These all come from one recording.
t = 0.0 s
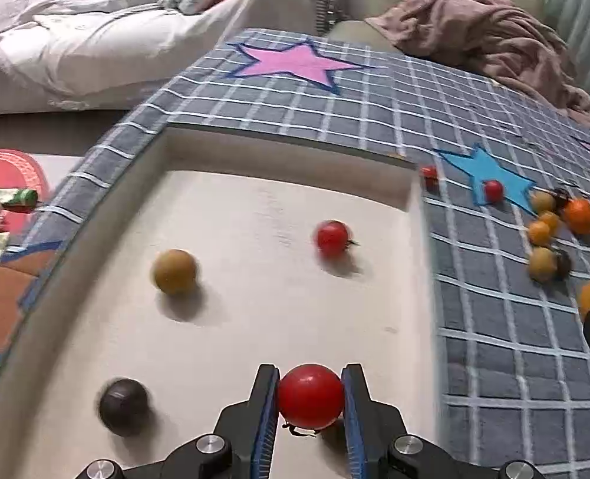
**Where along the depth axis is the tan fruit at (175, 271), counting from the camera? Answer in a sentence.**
The camera is 0.188 metres from the tan fruit at (175, 271).

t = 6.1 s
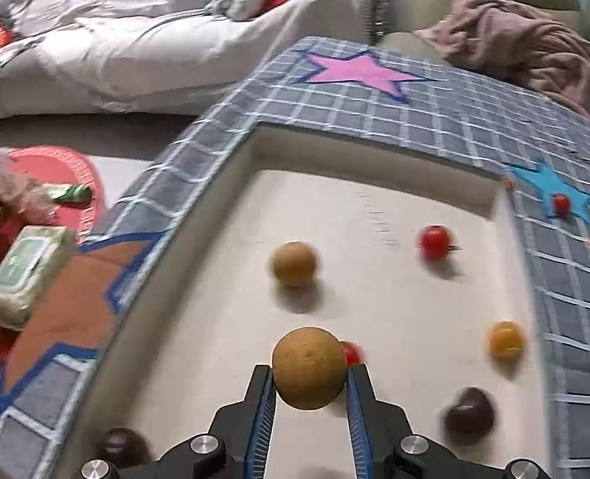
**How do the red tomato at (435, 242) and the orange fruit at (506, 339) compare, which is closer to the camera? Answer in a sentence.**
The orange fruit is closest.

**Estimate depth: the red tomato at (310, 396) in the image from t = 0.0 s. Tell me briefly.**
Close to 0.101 metres.

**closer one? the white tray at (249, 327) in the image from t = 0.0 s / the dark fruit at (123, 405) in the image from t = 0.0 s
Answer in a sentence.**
It looks like the dark fruit is nearer.

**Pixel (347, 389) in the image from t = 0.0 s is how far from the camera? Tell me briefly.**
About 0.101 metres from the camera.

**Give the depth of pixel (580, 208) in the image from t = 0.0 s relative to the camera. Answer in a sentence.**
That's 0.285 metres.

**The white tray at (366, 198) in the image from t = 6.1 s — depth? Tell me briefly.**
0.273 metres from the camera.

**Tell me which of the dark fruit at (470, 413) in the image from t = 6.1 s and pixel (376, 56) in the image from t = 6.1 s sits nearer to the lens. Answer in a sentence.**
The dark fruit at (470, 413) in the image from t = 6.1 s sits closer.

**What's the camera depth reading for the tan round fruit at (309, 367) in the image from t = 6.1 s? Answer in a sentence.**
The depth is 0.104 metres.

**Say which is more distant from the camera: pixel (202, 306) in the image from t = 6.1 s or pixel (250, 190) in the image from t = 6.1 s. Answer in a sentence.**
I'd go with pixel (250, 190) in the image from t = 6.1 s.

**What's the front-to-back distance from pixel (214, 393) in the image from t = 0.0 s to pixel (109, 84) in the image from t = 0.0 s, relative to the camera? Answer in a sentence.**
Pixel (109, 84) in the image from t = 0.0 s sits 0.894 metres further back.

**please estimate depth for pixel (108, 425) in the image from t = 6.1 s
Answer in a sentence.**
It's about 0.134 metres away.

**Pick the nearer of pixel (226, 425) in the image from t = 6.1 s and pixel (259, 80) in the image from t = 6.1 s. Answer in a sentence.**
It's pixel (226, 425) in the image from t = 6.1 s.

